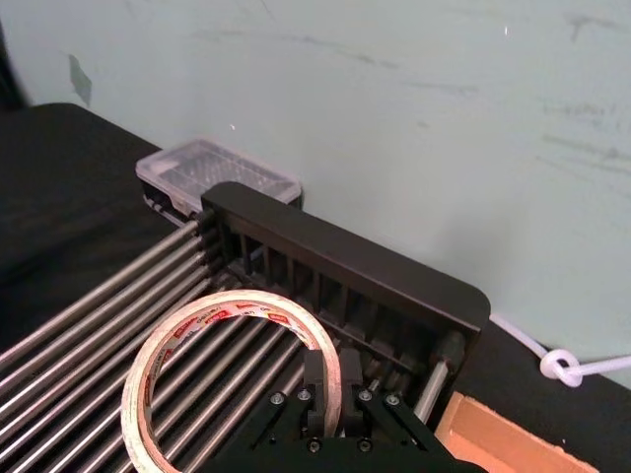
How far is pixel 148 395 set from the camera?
0.548ft

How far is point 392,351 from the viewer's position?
274 mm

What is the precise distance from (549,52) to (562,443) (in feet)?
0.783

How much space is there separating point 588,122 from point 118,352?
0.329 meters

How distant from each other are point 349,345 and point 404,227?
114mm

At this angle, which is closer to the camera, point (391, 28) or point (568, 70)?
point (568, 70)

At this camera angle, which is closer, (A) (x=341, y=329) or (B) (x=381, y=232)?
(A) (x=341, y=329)

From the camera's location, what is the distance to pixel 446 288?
0.755 ft

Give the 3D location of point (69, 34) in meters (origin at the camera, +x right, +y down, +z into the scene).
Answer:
(-0.356, -0.298, 0.551)

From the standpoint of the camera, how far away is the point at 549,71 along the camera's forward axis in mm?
210

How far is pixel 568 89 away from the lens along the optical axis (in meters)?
0.208

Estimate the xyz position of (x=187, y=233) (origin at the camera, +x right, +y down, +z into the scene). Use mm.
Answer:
(-95, -7, 284)

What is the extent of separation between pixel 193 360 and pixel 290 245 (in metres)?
0.106

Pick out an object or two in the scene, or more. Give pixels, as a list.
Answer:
- white cord [562,367]

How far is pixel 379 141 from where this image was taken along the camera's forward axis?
306 millimetres

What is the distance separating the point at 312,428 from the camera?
0.480 ft

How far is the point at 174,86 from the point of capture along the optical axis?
1.474 ft

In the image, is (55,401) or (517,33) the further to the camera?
(55,401)
